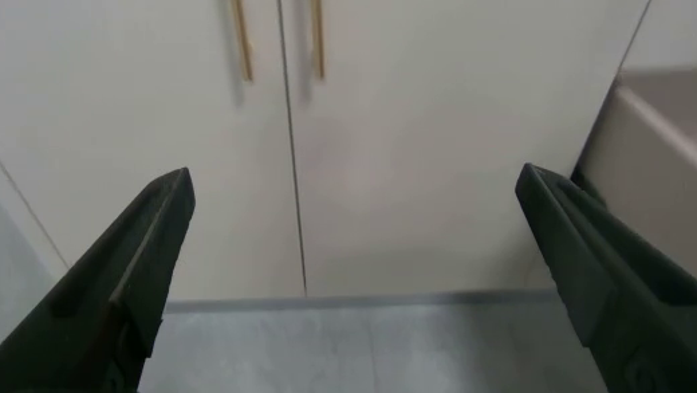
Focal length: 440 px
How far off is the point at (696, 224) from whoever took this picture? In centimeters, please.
About 48.1cm.
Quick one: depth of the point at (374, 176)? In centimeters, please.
64.2cm or so.
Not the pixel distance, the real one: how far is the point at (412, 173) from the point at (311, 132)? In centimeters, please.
Around 16.3cm, point to point.
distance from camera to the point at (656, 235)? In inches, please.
I'd estimate 21.1in.
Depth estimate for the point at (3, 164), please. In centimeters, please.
Roughly 56.2cm from the viewpoint.
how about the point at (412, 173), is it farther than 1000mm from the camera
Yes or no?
No.
